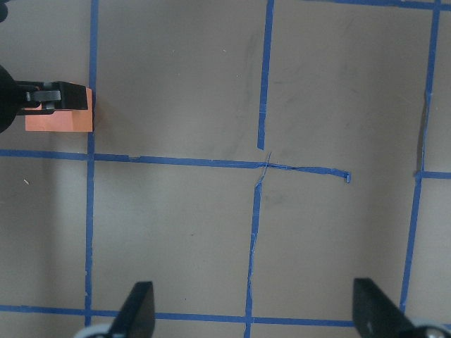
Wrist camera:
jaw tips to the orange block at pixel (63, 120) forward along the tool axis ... 26 cm
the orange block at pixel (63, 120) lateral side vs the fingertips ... Left
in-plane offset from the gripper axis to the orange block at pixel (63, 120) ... Left: 22 cm, then up: 9 cm
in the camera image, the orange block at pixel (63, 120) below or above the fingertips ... Above
